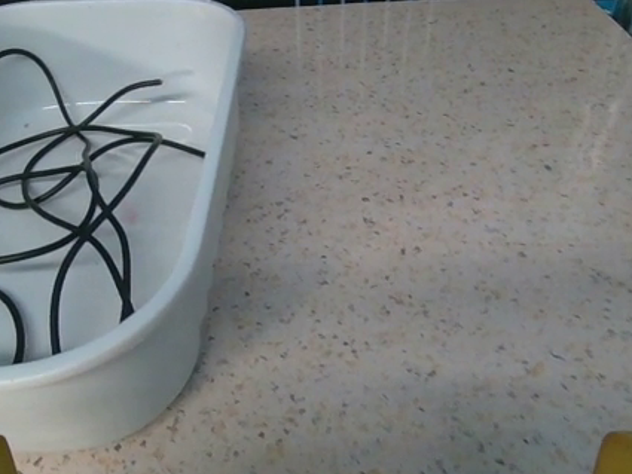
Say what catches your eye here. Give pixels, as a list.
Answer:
- black cables (39, 214)

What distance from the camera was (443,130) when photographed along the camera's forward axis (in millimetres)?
332

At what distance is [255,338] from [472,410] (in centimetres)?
8.5

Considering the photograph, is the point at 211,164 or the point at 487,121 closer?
the point at 211,164

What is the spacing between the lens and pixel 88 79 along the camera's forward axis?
1.098 ft

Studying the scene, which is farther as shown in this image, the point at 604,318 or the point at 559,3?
the point at 559,3

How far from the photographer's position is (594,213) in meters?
0.279

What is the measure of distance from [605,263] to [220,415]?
0.175 m

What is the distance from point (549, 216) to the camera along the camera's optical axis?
278 mm

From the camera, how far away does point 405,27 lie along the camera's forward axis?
0.431 m

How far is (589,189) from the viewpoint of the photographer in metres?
0.292

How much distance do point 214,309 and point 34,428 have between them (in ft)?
0.285

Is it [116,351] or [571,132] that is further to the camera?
[571,132]

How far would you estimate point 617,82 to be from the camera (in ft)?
1.205

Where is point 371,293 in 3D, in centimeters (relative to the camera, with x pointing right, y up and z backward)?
(2.3, -2.4, -24.4)

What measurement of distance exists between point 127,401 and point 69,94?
23.0 centimetres

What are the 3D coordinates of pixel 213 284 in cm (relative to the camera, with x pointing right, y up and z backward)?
(-4.4, -2.1, -24.9)

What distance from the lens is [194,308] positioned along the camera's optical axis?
0.605 feet
